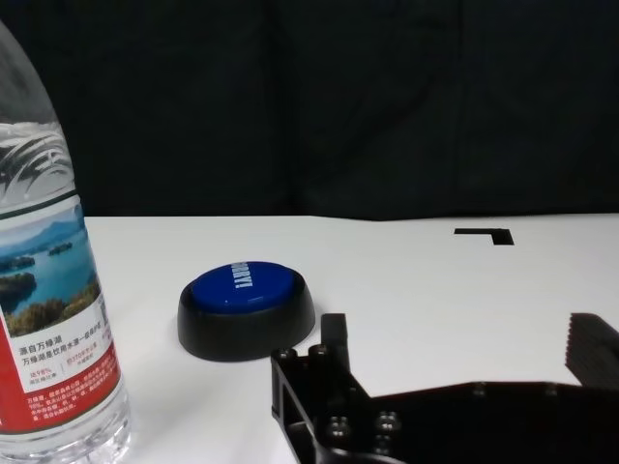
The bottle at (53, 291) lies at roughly 22cm from the camera.
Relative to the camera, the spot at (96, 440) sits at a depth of 25cm.
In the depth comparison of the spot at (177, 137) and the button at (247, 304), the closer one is the button at (247, 304).
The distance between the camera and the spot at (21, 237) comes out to 21cm.
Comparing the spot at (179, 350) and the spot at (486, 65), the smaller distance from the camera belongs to the spot at (179, 350).
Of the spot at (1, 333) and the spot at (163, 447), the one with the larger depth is the spot at (163, 447).
